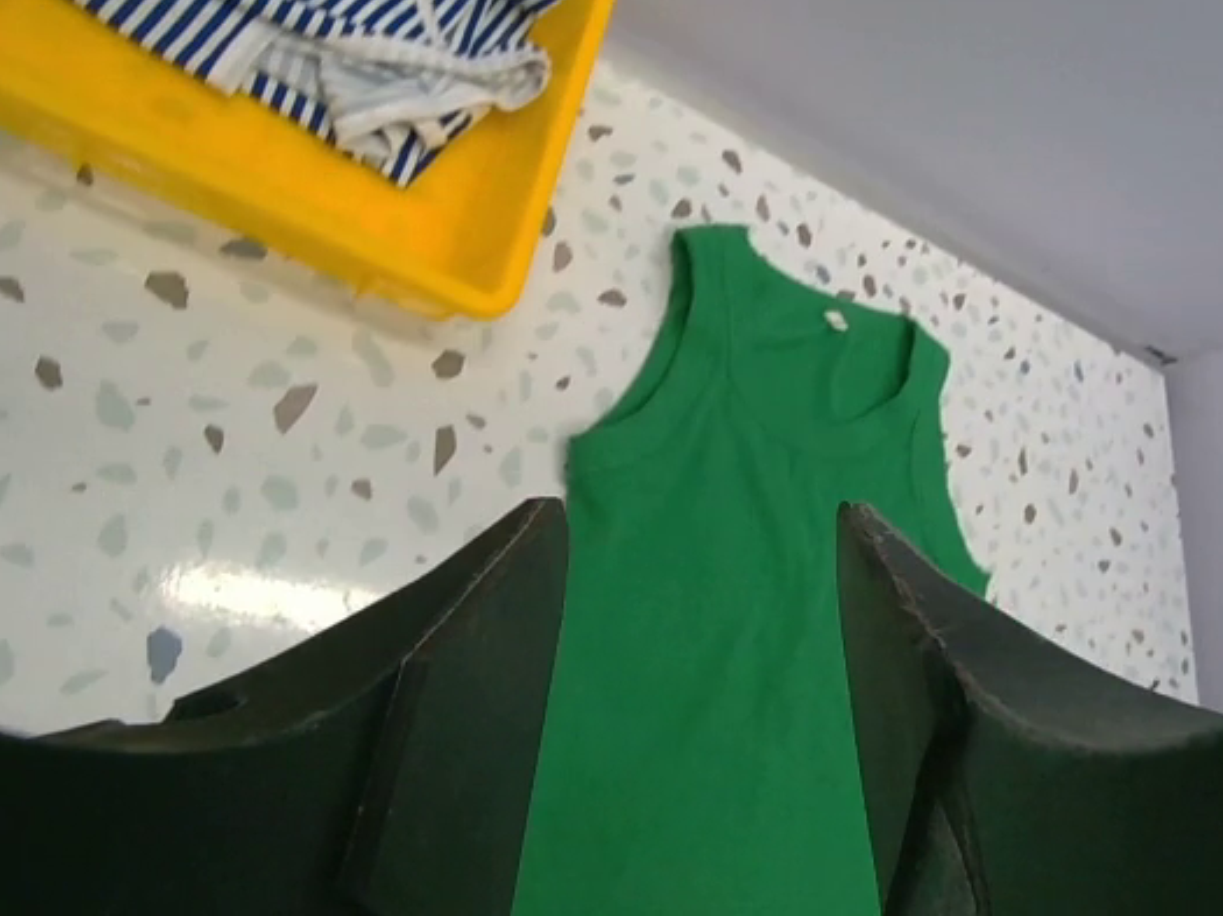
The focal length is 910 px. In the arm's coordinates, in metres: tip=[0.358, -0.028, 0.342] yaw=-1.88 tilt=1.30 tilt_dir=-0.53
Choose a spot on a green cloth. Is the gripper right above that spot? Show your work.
Green cloth: at (700, 788)
Spot straight below the gripper: (263, 648)
Gap right in the picture ≈ 0.232 m
Gap up in the picture ≈ -0.063 m
Picture right, in the arm's axes = (cos(yaw), sin(yaw)) = (cos(-1.88), sin(-1.88)) = (-0.304, -0.953)
Picture up, in the arm's axes = (-sin(yaw), cos(yaw)) = (0.953, -0.304)
Move = gap right · picture right + gap up · picture up = 0.232 · (-0.304, -0.953) + (-0.063) · (0.953, -0.304) = (-0.131, -0.202) m
Target = tip + move = (0.358, -0.028) + (-0.131, -0.202) = (0.227, -0.230) m
Distance to move = √((-0.131)² + (-0.202)²) = 0.241 m
Lined up (within 0.02 m)? 0.241 ≥ 0.02, so no
